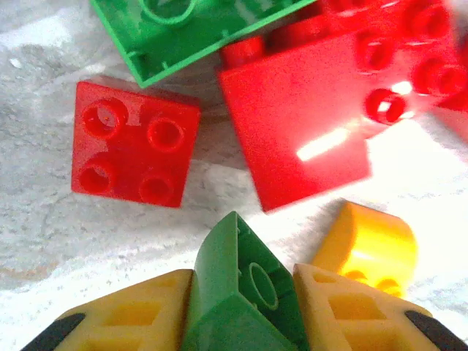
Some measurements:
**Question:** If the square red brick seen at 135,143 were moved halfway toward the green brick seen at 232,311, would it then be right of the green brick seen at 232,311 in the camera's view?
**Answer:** No

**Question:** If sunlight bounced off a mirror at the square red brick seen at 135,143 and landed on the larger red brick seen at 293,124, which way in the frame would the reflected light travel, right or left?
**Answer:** Right

